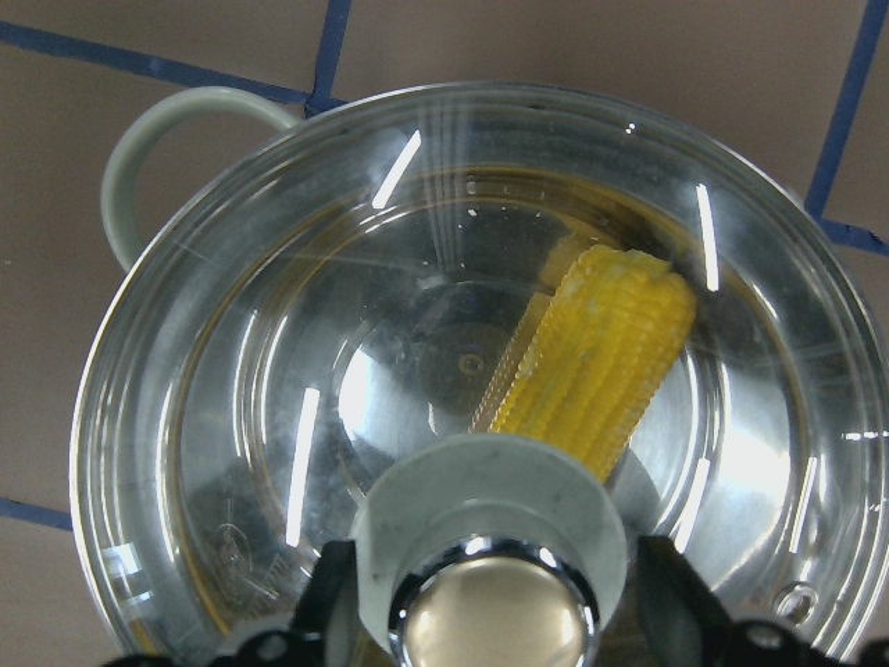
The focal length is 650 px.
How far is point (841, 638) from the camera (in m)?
0.193
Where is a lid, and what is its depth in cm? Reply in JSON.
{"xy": [313, 323], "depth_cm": 25.2}
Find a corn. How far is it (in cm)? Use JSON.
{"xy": [613, 330], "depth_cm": 22.5}
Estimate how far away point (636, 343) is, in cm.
22.5
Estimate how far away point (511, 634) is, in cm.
13.7
